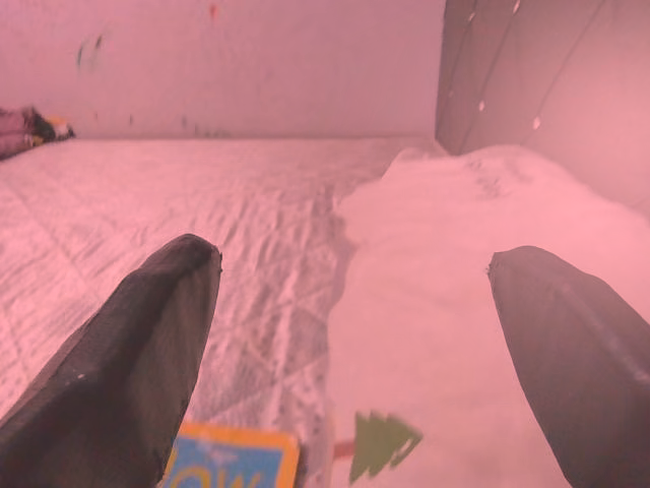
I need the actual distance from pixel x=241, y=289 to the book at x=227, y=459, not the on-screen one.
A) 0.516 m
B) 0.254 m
B
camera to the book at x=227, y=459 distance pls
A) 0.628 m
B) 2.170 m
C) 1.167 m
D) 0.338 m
D
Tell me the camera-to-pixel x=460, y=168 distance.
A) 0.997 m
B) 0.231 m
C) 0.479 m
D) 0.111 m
C
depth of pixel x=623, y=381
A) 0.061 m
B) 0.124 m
A
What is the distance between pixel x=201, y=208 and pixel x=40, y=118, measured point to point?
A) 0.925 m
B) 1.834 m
A
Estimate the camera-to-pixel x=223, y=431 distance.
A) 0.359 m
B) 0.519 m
A
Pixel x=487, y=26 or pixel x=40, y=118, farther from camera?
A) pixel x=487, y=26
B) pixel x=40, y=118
B
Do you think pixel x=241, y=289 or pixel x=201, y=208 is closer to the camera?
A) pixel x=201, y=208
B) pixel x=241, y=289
B
